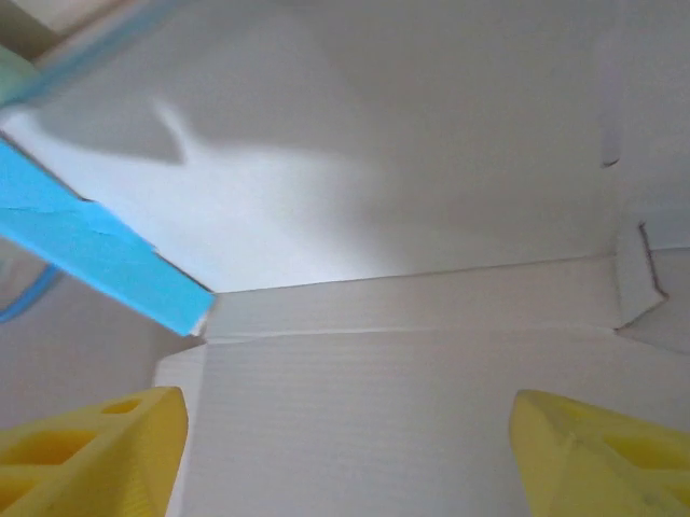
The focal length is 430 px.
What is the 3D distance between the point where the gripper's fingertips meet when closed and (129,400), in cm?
4.6

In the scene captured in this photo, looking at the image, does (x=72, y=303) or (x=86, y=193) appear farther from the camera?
(x=72, y=303)

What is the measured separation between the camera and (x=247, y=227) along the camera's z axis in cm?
17.4

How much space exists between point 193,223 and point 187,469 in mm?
125

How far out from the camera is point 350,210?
15.2cm

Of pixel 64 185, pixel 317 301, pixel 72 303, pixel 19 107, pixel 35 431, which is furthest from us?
pixel 72 303

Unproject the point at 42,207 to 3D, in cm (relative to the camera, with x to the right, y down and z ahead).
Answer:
(-11.8, -2.0, 16.4)

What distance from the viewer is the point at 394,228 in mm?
158

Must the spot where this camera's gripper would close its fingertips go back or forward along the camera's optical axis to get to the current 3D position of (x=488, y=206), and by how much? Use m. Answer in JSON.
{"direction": "forward", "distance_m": 0.044}

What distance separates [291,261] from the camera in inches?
7.60

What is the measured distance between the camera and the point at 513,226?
5.71 inches

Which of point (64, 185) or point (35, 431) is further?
point (64, 185)

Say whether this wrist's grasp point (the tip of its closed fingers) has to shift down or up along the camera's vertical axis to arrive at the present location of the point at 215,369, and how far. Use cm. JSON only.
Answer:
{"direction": "down", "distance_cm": 2.5}

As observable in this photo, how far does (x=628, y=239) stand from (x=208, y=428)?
0.655 feet

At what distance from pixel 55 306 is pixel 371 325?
0.884ft

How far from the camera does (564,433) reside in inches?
2.89

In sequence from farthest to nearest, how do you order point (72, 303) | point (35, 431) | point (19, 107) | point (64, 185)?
point (72, 303) → point (64, 185) → point (19, 107) → point (35, 431)

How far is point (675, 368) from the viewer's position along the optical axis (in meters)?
0.129

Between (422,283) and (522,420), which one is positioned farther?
(422,283)

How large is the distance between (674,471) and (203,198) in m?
0.153

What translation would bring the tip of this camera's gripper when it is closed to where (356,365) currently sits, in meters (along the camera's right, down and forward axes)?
(0.004, 0.013, 0.089)

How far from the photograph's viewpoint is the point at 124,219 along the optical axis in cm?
18.5

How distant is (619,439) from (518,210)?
0.082 metres

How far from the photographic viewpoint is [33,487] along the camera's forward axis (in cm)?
5.7

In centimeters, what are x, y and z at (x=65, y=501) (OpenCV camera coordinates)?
(-3.7, 3.3, 5.7)

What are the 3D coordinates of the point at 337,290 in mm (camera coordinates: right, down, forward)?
(-2, 15, 200)

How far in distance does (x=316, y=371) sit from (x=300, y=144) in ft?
0.348
